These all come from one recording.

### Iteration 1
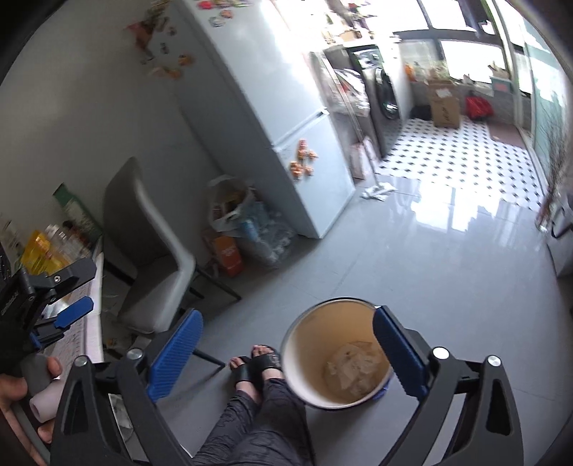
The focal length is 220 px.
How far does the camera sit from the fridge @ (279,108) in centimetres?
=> 79.4
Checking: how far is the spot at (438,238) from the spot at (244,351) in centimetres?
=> 106.8
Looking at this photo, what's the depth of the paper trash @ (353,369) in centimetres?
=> 51.5
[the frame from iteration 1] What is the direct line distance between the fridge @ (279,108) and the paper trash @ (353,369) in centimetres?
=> 98.0

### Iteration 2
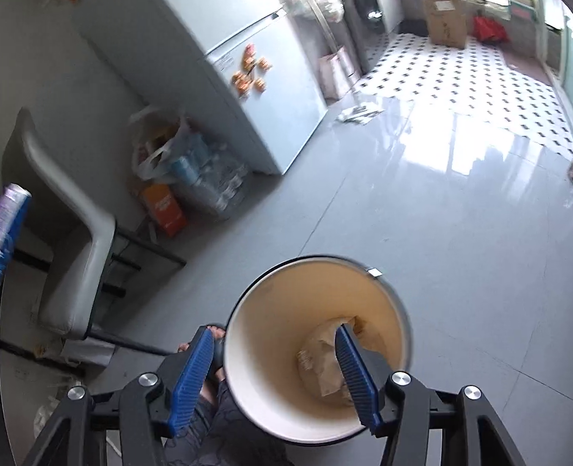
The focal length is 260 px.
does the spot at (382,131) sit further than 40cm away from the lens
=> yes
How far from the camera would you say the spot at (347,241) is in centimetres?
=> 80.4
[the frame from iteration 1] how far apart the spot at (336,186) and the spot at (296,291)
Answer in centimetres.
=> 60.9

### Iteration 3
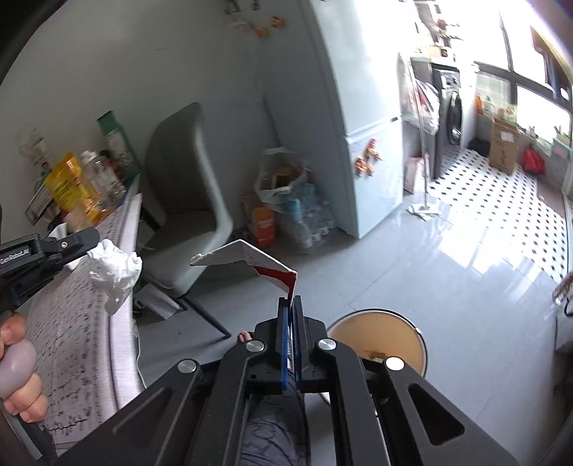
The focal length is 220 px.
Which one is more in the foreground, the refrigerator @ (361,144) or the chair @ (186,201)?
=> refrigerator
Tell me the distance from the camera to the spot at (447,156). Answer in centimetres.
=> 128.2
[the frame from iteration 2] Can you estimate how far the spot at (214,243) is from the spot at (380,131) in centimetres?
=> 84.1
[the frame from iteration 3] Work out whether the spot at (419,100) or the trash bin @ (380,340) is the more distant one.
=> spot at (419,100)
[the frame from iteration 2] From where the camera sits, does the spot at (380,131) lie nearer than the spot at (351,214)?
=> no
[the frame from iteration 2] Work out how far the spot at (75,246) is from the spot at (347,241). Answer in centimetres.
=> 88.6
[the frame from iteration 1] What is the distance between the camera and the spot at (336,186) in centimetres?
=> 117.7
